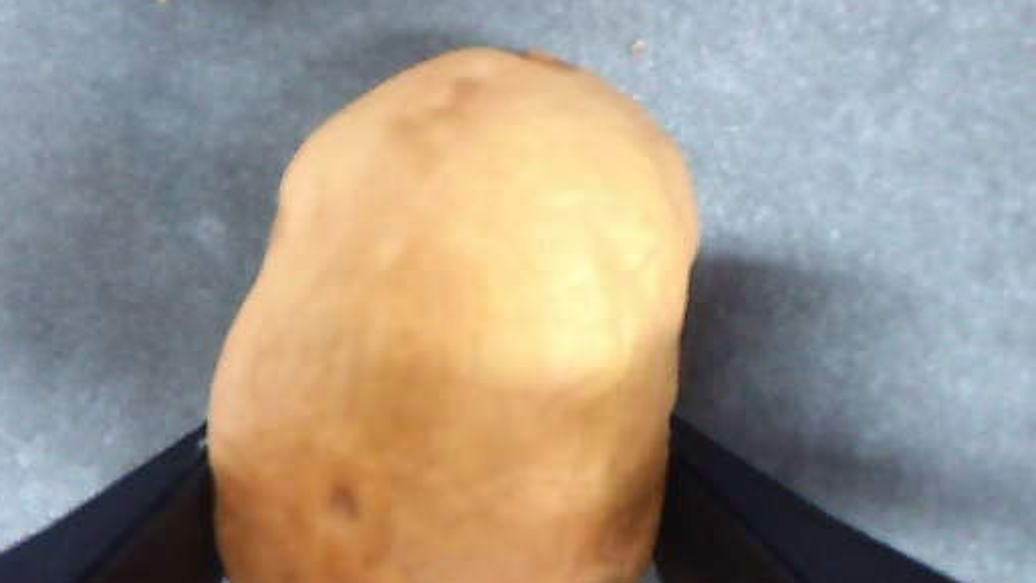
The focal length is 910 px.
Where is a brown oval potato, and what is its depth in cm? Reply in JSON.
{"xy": [452, 398], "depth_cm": 9.2}
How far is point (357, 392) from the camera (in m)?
0.10
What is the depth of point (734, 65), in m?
0.14
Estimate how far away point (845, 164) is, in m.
0.14
